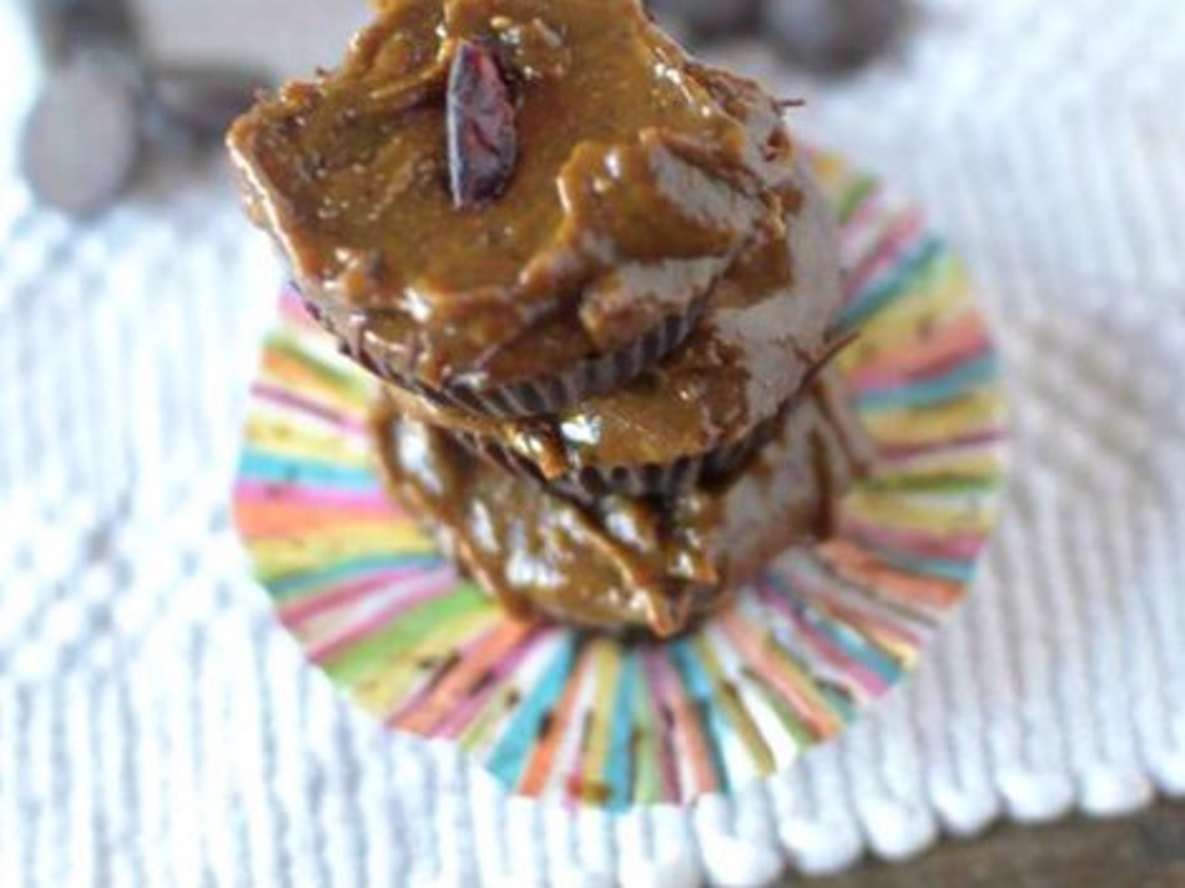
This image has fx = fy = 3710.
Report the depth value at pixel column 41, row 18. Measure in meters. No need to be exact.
0.43

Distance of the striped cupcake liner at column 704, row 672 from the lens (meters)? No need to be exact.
0.37

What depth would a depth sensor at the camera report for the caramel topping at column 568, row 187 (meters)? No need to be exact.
0.32

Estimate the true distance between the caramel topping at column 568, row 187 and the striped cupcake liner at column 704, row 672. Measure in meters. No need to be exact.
0.07

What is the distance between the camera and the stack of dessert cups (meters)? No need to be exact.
0.32

